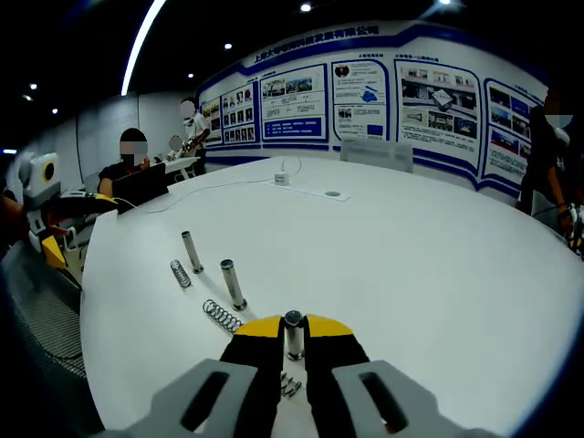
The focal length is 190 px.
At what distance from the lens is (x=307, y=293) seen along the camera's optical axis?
0.654ft

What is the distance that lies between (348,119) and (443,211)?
194.1 cm

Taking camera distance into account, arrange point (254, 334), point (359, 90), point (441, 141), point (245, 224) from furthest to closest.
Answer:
point (359, 90), point (441, 141), point (245, 224), point (254, 334)

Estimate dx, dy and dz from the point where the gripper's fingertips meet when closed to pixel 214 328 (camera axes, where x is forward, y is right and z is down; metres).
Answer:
(0.031, -0.082, 0.038)

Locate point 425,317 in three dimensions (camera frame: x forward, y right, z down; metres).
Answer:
(0.150, 0.136, 0.095)

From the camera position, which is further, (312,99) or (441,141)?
(312,99)

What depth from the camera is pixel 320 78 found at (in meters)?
1.840

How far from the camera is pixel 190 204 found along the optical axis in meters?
0.472

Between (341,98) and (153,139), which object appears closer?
(341,98)

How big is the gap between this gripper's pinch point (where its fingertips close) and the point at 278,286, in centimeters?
8.9

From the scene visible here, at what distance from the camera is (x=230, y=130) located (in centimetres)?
321.0

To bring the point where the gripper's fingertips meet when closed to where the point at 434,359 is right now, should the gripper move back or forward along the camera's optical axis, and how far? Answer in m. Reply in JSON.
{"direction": "back", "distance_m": 0.020}

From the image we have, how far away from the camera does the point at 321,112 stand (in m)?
2.067

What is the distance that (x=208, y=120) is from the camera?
11.558 ft

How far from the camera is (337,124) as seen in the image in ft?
6.644

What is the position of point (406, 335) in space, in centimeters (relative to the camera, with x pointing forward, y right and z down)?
(13.7, 10.5, 10.3)

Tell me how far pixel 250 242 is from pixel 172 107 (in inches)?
199.92

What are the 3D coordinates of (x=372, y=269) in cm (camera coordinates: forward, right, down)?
(22.8, 9.9, 5.6)

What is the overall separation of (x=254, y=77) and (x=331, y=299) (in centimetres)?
338.8

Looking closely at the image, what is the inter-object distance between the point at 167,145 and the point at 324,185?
15.425 ft

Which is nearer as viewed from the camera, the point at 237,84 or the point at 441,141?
the point at 441,141

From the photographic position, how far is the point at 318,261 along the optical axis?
0.816ft

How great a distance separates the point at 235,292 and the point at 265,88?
3.093 meters

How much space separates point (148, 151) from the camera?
10.542 feet

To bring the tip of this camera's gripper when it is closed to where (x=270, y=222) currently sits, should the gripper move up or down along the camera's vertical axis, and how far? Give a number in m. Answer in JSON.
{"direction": "up", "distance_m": 0.069}

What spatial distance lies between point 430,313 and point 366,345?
85 millimetres

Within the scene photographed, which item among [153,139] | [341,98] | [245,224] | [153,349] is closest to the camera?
[153,349]
